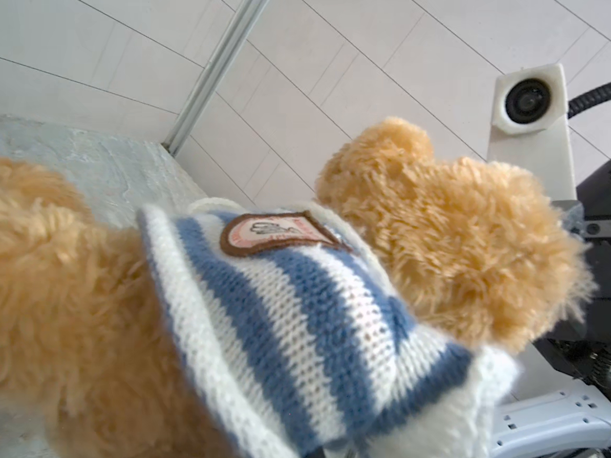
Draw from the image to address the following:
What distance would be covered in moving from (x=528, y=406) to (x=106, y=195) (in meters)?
0.652

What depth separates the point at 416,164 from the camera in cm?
12.9

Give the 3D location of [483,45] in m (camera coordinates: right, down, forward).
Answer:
(0.328, -0.316, 0.682)

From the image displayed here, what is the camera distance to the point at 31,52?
542 mm

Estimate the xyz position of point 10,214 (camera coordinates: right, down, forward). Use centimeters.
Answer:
(-7.5, -0.4, 8.6)

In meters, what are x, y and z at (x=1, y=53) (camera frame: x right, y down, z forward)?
(-0.448, -0.242, 0.513)

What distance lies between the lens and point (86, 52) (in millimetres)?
607

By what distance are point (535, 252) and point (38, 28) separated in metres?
0.696

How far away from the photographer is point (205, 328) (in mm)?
77

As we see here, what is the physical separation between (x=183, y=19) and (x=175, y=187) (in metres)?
0.313

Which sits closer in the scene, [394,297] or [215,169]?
[394,297]

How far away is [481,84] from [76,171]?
73.2cm

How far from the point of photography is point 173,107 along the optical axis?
840 mm

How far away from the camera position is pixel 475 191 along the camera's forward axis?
0.125 meters

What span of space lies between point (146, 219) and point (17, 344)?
41 millimetres

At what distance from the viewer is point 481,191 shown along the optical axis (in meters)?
0.125

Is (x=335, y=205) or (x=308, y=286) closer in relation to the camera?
(x=308, y=286)

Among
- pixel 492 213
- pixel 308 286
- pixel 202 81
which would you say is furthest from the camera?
pixel 202 81

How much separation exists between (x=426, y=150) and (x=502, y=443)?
38.9 centimetres

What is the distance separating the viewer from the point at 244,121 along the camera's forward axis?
0.847 m

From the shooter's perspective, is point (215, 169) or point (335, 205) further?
point (215, 169)

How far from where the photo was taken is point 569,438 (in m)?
0.390

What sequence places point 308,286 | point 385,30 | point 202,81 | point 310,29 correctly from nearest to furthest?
1. point 308,286
2. point 385,30
3. point 310,29
4. point 202,81
